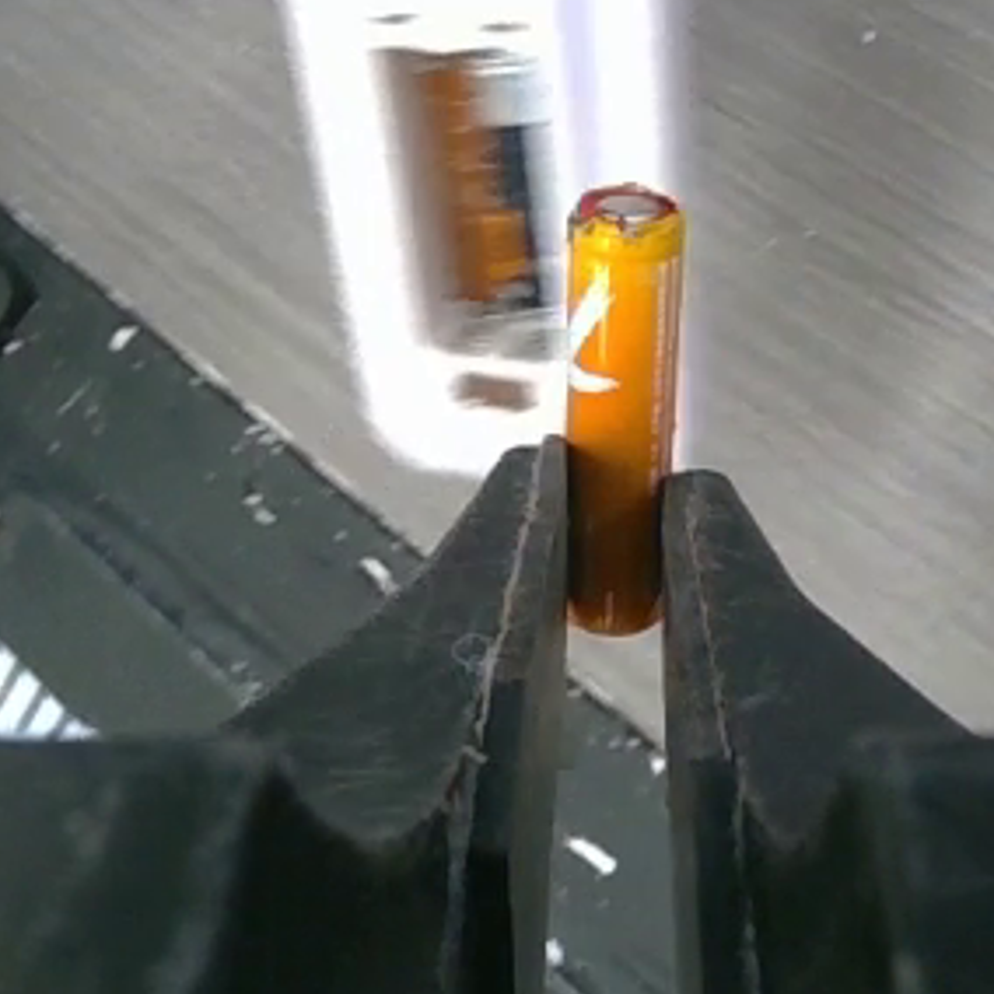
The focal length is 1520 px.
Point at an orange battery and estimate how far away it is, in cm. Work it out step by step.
Pixel: (621, 232)
Edges: (619, 635), (627, 187)
Apparent size = √((627 − 619)² + (635 − 187)²) = 448 px
True size ≈ 4.2 cm
Depth = focal length × true size ÷ apparent size = 1520 × 4.2 ÷ 448 = 14.2 cm
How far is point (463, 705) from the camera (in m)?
0.086
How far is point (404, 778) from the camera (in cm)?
7.2
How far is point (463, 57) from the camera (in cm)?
18.2
